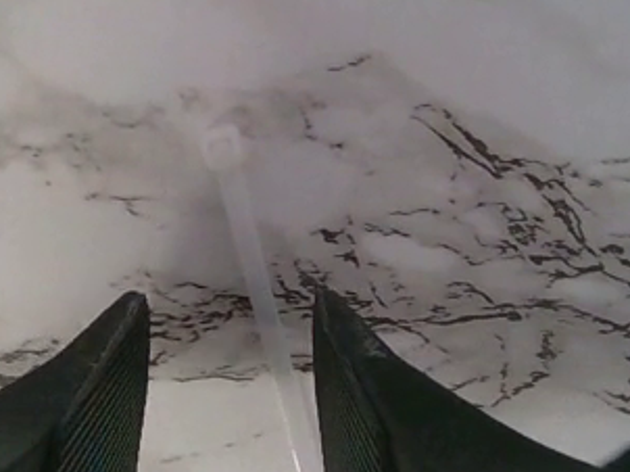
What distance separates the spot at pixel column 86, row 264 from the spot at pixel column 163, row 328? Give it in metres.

0.020 m

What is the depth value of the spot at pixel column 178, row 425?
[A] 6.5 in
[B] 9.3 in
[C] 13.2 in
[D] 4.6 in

A

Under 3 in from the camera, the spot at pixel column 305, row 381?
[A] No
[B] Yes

A

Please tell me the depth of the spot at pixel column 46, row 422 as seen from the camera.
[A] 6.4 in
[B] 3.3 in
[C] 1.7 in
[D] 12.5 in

B

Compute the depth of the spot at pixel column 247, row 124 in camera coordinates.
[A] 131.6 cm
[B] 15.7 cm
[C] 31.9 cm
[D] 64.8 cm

B

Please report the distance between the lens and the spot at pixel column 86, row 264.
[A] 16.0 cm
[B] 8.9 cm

A

